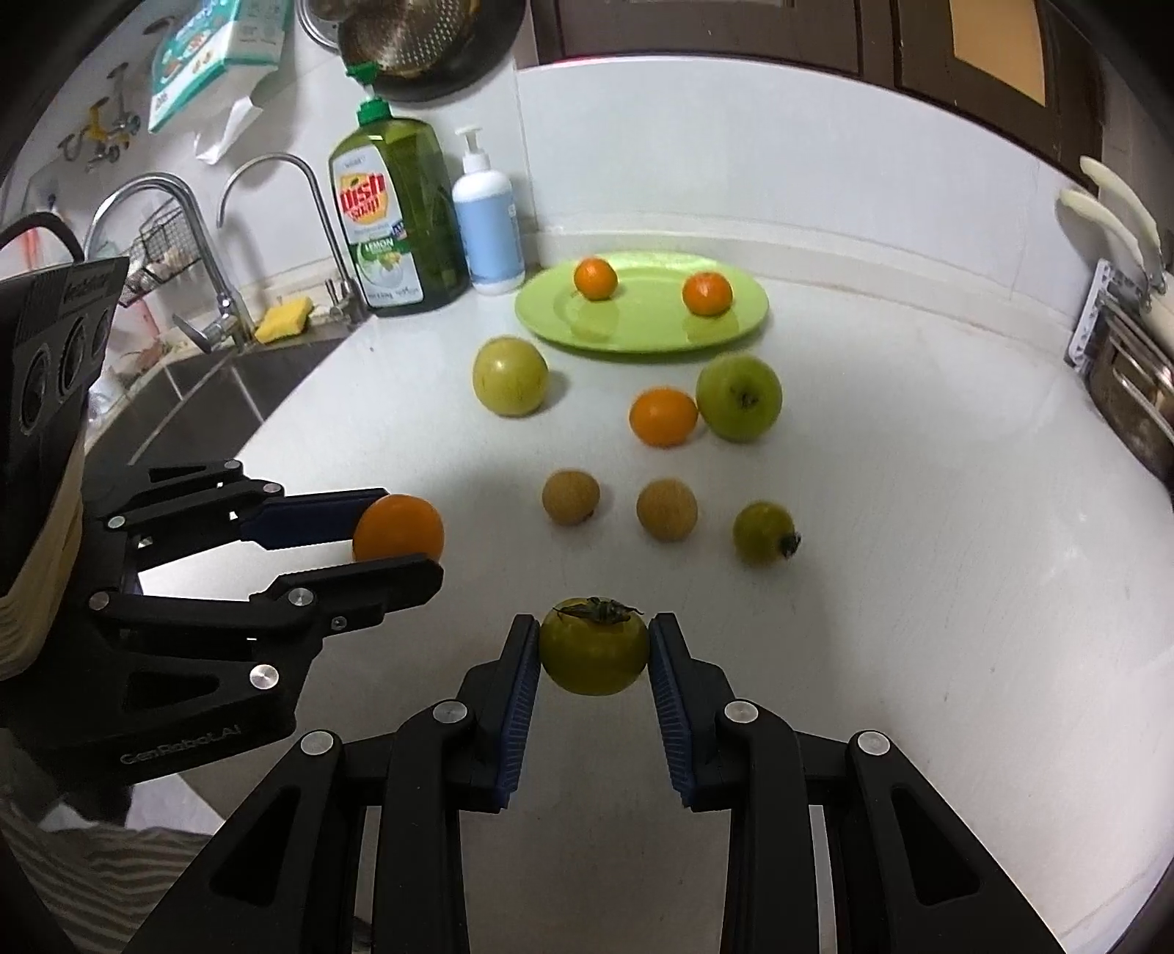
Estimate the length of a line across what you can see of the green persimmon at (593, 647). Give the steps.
Physical span ≈ 2.6 cm
Edges: (593, 596), (593, 696)
Span in the image = 696 − 596 = 100 px
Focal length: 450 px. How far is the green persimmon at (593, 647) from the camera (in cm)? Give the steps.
Distance = focal length × physical span / span in the image = 450 × 2.6 / 100 = 11.7 cm
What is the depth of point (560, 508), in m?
0.216
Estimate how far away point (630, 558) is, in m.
0.210
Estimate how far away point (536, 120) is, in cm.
34.9
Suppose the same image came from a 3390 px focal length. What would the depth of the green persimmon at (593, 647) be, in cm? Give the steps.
Distance = focal length × physical span / span in the image = 3390 × 2.6 / 100 = 88.1 cm
